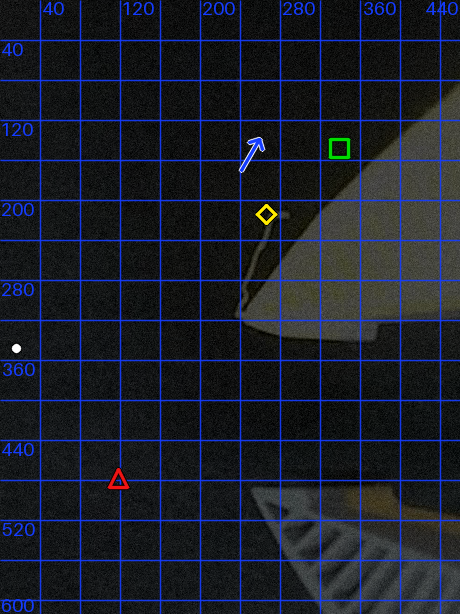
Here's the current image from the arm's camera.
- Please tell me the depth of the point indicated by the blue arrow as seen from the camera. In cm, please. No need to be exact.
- approx. 13 centimetres
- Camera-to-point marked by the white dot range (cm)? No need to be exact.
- approx. 12 centimetres
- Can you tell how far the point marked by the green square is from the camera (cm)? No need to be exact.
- approx. 13 centimetres
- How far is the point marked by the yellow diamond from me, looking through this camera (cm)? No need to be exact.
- approx. 13 centimetres
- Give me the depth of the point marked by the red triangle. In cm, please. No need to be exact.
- approx. 13 centimetres
